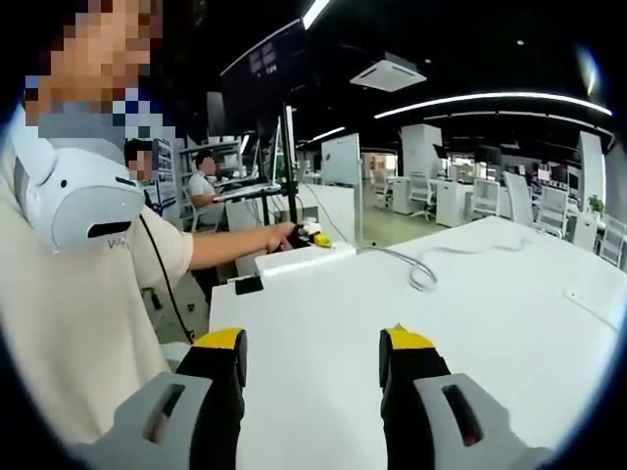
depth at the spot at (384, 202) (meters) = 4.56
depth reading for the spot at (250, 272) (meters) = 1.78
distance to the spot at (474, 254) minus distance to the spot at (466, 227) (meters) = -0.20
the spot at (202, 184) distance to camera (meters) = 1.84
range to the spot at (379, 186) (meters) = 4.57
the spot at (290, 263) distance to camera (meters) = 0.41
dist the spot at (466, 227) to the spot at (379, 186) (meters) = 4.27
